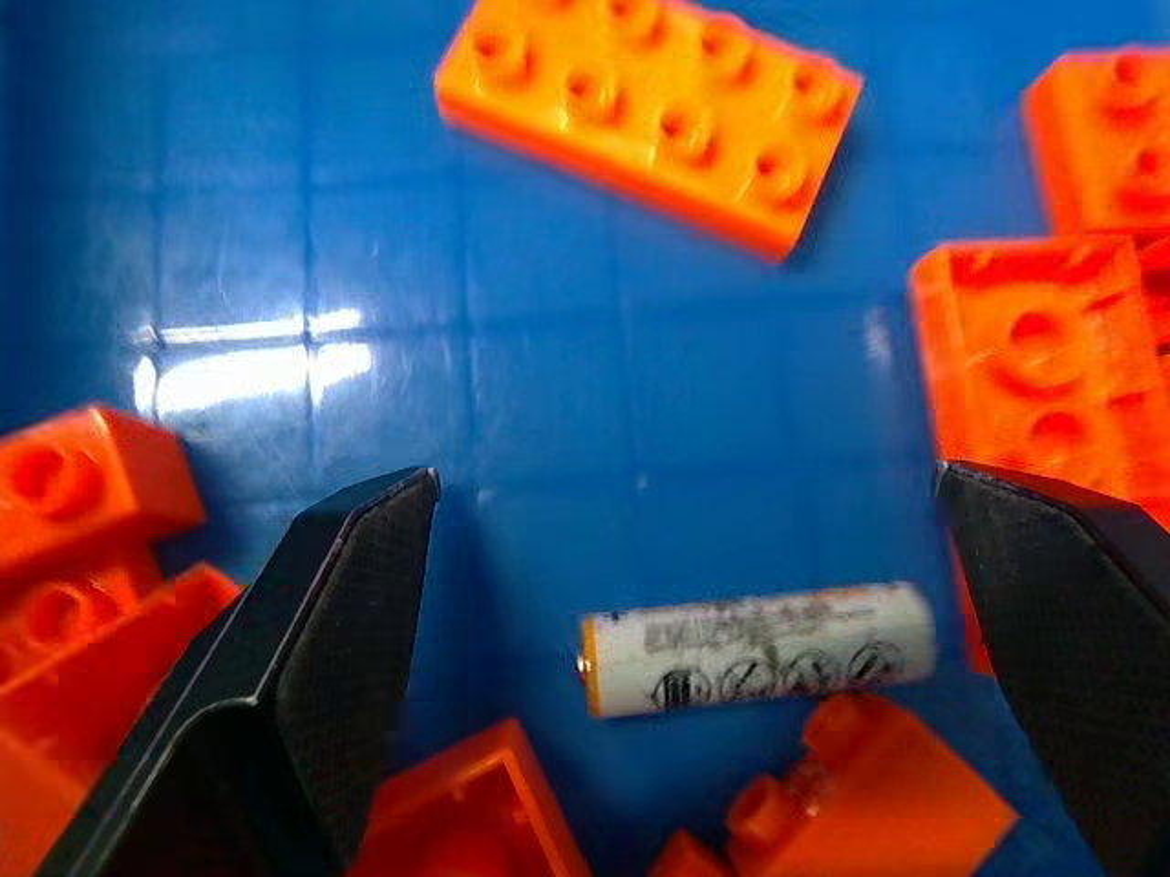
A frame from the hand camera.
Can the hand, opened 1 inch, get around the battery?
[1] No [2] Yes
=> 2
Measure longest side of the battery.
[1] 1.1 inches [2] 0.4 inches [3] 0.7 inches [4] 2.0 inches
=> 4
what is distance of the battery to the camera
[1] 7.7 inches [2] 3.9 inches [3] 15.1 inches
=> 2
